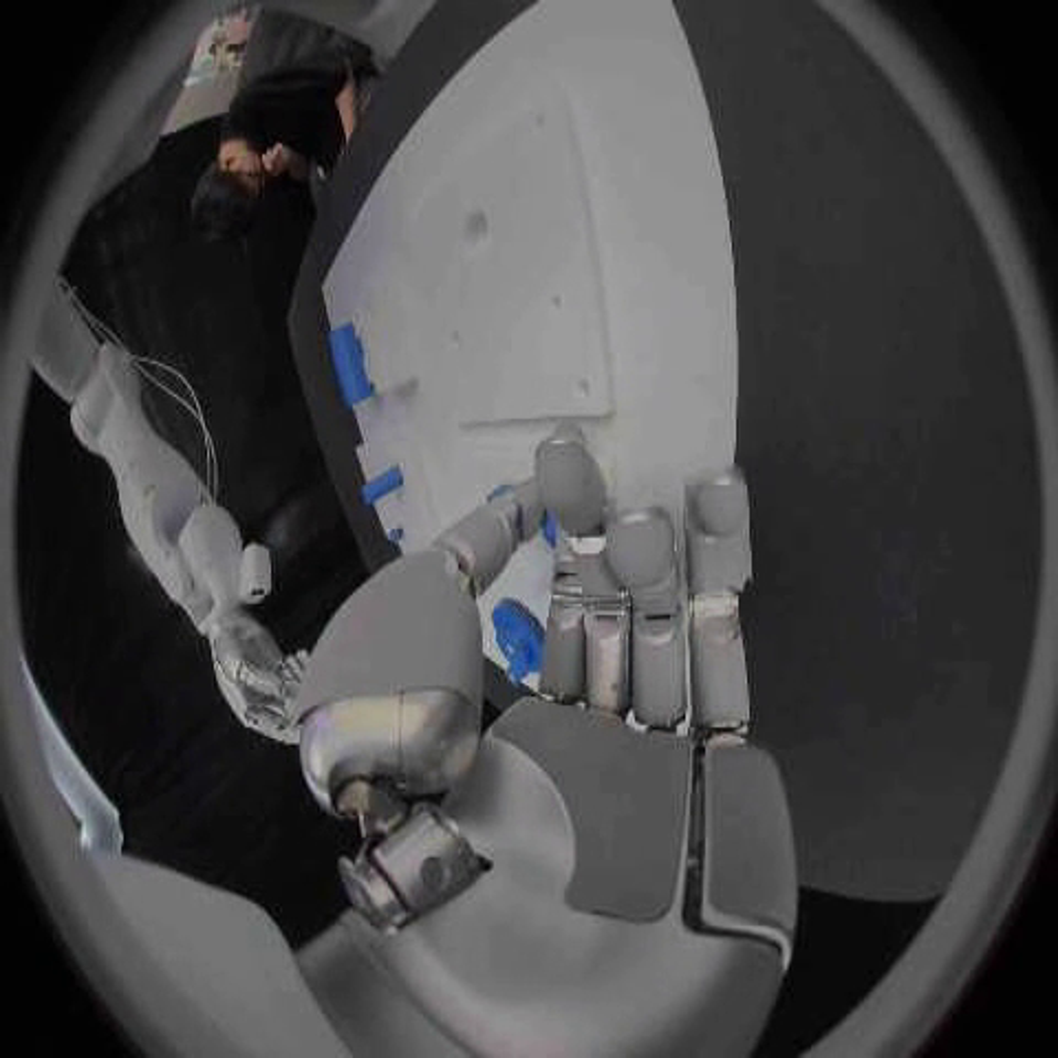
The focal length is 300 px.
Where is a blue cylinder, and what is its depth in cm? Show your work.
Pixel: (347, 366)
Endpoints: (340, 325), (361, 402)
Apparent size = sqrt((361 - 340)**2 + (402 - 325)**2) = 80 px
True size ~ 6.2 cm
Distance from the camera = focal length * true size / apparent size = 300 * 6.2 / 80 = 23.2 cm
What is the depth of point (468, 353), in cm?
15.3
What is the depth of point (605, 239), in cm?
9.3
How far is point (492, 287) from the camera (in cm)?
12.4
